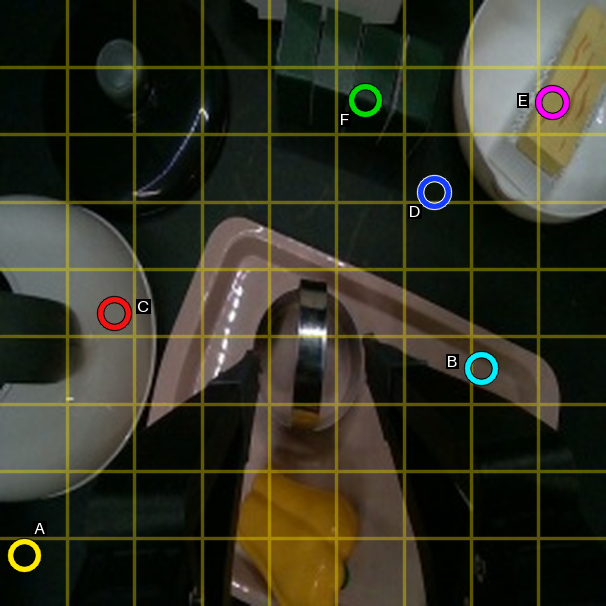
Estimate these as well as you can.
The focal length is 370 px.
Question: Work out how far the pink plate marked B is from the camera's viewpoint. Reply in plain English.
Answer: Depth: 9.1 in.

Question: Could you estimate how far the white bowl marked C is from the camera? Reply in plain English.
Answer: About 7.2 in from the camera.

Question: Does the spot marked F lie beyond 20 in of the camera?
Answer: No

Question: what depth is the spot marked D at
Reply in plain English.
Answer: 9.6 in from the camera.

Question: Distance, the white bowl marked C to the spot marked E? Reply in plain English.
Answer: Roughly 10.8 in in a straight line.

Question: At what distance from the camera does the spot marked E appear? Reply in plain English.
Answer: Around 9.2 in.

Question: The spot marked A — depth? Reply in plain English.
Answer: The camera is 8.4 in from the spot marked A.

